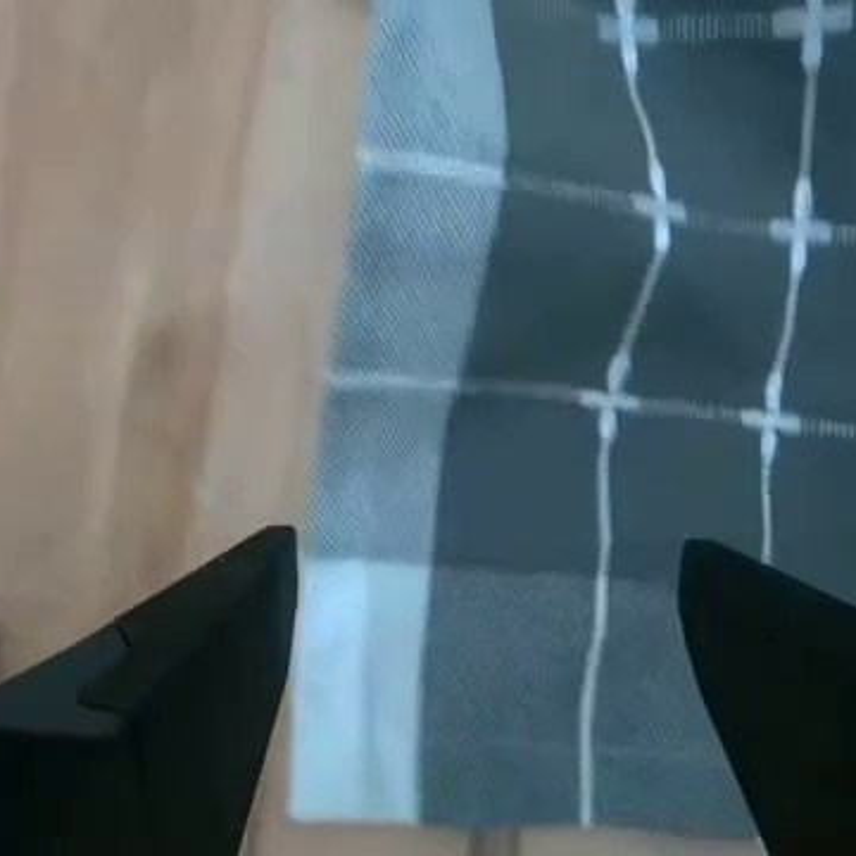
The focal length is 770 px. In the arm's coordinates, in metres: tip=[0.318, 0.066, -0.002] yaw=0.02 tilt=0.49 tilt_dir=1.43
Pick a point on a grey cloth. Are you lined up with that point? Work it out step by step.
Grey cloth: at (564, 431)
Spot straight below the gripper: (480, 557)
Error right in the picture ≈ 0.014 m
Error up in the picture ≈ 0.021 m
Picture right, in the arm's axes = (cos(yaw), sin(yaw)) = (cos(0.02), sin(0.02)) = (1.000, 0.020)
Picture up, in the arm's axes = (-sin(yaw), cos(yaw)) = (-0.020, 1.000)
Move = error right * picture right + error up * picture up = 0.014 * (1.000, 0.020) + 0.021 * (-0.020, 1.000) = (0.014, 0.021) m
Goal = tip + move = (0.318, 0.066) + (0.014, 0.021) = (0.332, 0.087) m
Length of the move = sqrt(0.014^2 + 0.021^2) = 0.025 m
Lined up (within 0.02 m)? 0.025 >= 0.02, so no
